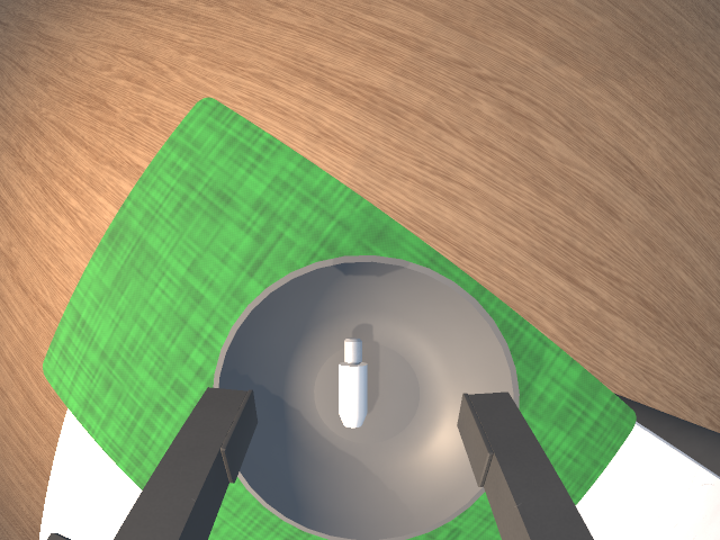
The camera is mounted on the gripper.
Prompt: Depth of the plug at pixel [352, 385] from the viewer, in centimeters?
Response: 18.4 centimeters.

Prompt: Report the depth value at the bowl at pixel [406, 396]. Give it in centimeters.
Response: 19.8 centimeters.

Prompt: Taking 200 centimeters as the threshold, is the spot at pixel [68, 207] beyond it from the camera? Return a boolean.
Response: False

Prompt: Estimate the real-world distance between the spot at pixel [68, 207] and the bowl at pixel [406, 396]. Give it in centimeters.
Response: 166.1 centimeters.

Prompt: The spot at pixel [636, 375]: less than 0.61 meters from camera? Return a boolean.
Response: False

